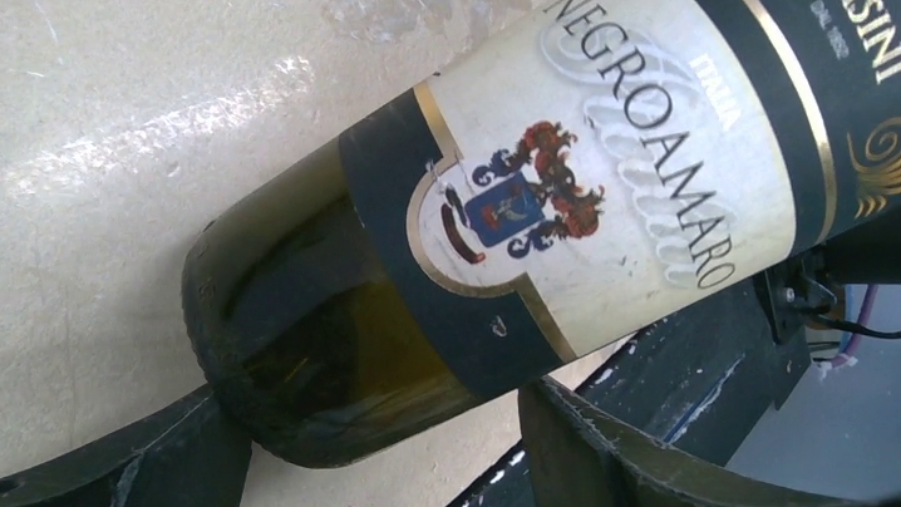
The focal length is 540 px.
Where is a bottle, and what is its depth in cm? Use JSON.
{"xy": [683, 126], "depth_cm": 8.4}
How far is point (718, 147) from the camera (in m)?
0.08
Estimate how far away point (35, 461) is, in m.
0.14
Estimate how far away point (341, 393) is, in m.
0.10
